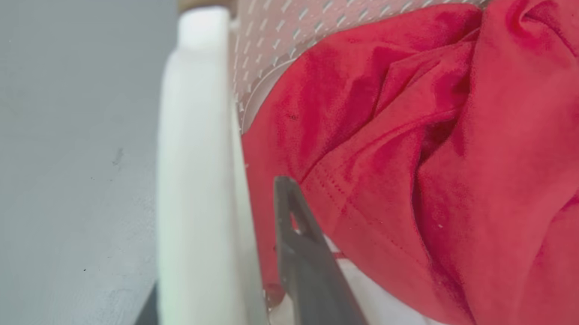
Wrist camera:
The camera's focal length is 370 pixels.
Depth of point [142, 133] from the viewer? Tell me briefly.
About 42.3 cm from the camera.

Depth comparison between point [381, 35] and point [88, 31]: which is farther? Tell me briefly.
Looks like point [88, 31].

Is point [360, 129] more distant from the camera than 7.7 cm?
yes

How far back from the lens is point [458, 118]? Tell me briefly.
Depth: 16.9 cm.

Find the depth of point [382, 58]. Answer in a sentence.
I'd say 18.5 cm.

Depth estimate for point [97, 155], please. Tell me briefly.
Roughly 40.7 cm from the viewpoint.

